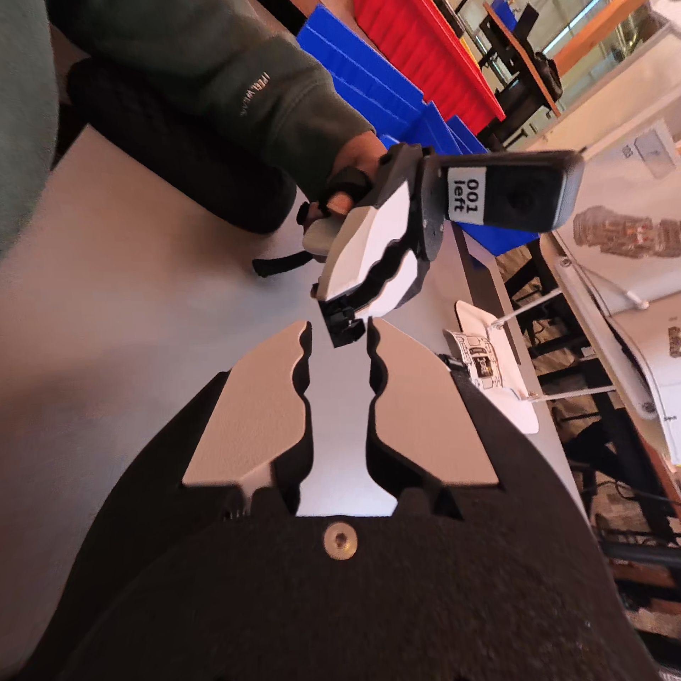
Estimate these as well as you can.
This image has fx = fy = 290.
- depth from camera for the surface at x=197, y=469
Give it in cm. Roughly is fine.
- around 7 cm
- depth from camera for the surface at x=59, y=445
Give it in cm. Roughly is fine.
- around 14 cm
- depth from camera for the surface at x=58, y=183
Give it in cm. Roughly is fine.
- around 19 cm
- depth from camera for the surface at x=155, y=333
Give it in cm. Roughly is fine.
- around 19 cm
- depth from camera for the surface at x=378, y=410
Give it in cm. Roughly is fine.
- around 8 cm
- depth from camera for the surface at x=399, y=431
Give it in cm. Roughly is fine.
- around 7 cm
